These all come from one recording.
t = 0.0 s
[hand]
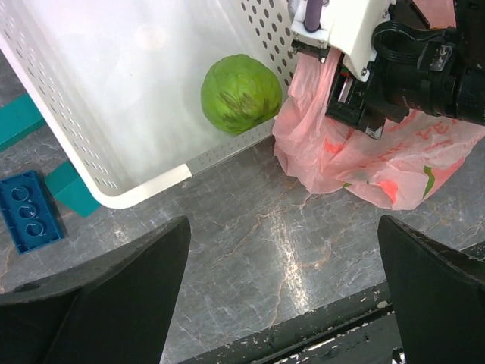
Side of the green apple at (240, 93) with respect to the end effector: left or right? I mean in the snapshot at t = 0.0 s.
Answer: left
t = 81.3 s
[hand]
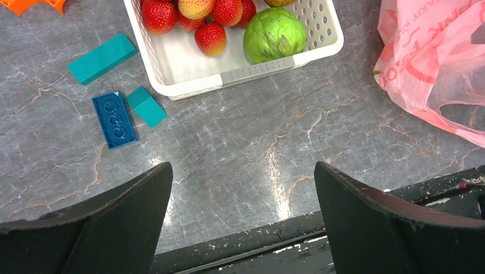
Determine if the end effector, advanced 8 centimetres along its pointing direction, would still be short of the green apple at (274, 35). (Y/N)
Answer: Y
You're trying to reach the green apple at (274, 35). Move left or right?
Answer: right
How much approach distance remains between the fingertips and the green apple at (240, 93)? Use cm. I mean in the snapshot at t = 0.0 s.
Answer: 15
